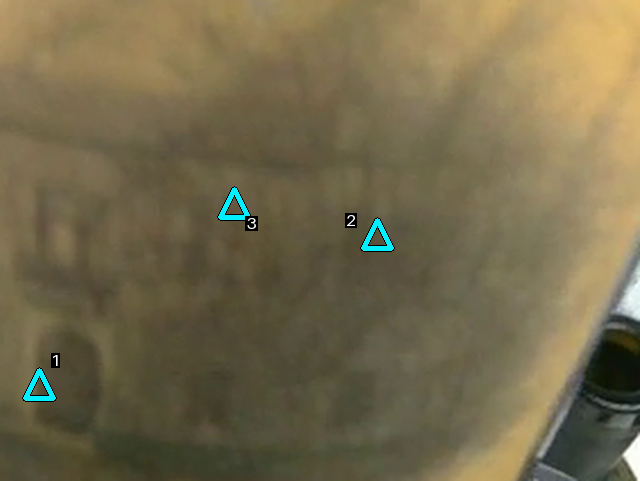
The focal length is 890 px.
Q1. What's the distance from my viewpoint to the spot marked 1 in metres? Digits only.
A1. 0.065

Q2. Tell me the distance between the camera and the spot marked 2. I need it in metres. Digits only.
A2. 0.062

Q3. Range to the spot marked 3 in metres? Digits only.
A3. 0.059

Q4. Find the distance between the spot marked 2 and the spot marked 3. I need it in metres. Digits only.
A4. 0.010

